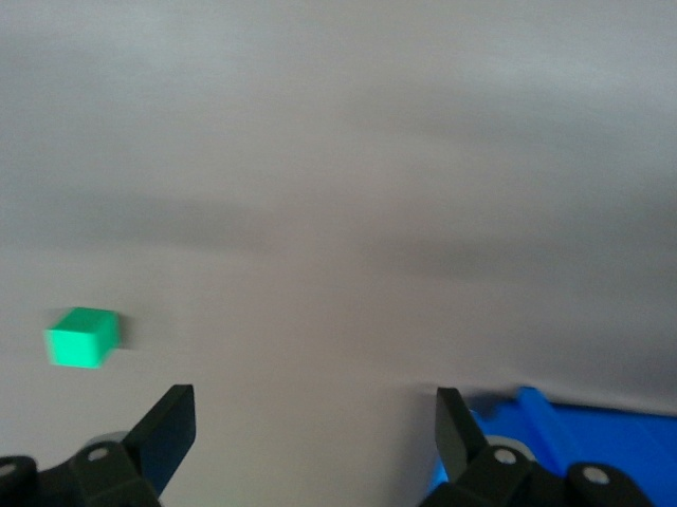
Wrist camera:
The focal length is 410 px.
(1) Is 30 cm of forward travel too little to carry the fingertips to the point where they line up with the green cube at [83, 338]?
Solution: no
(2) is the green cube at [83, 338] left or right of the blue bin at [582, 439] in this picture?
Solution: left
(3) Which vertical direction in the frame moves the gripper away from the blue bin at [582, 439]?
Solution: up
